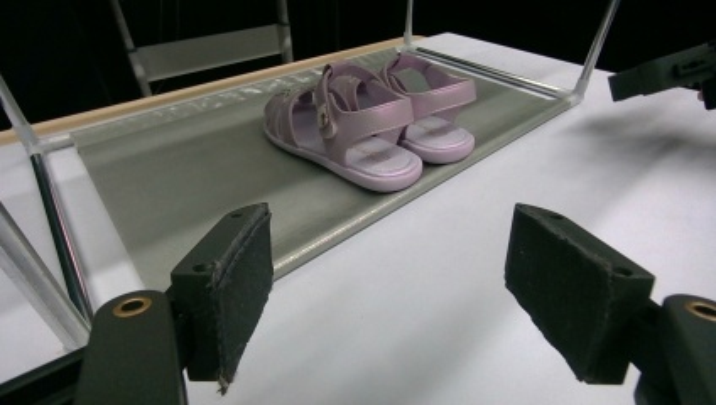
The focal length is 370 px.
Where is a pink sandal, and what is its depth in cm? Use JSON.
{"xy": [338, 135], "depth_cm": 25.3}
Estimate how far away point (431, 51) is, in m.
0.536
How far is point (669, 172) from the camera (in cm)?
29.3
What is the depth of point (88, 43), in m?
1.276
